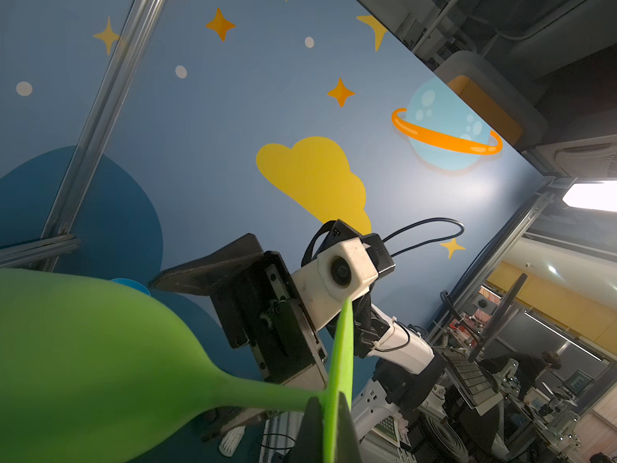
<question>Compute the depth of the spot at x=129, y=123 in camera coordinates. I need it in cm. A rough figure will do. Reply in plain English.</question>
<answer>67 centimeters from the camera.</answer>
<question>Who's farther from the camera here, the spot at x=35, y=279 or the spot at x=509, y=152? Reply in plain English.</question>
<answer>The more distant is the spot at x=509, y=152.</answer>
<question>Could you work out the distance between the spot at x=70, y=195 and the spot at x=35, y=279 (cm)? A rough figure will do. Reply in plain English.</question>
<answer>They're about 75 centimeters apart.</answer>
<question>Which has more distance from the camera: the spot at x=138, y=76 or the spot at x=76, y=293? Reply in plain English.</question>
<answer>The spot at x=138, y=76 is farther.</answer>
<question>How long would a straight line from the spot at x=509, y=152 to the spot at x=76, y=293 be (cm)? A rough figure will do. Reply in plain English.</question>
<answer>approx 88 centimeters</answer>
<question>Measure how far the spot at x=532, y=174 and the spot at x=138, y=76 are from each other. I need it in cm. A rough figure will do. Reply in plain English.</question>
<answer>The distance is about 102 centimeters.</answer>
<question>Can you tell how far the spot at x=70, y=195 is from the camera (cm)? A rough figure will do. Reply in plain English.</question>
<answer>Close to 69 centimeters.</answer>
